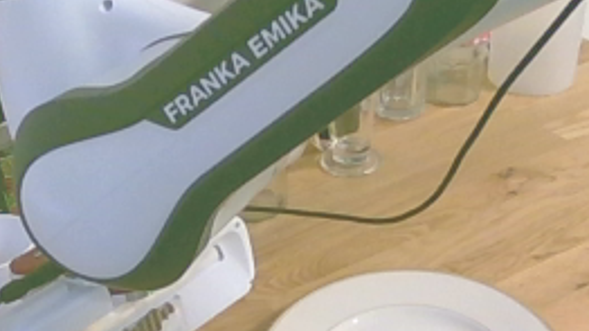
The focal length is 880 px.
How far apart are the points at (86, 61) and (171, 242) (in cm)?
14.0
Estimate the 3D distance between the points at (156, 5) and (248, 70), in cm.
15.2
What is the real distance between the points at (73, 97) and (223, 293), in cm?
27.1
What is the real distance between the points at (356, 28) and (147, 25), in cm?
17.6
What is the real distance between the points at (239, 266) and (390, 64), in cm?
33.0
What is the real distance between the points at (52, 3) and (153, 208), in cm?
15.0
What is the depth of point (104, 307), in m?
0.546
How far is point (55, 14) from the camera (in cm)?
45.3
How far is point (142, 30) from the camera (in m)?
0.460
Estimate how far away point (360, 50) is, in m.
0.326
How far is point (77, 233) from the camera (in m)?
0.385
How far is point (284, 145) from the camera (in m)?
0.353
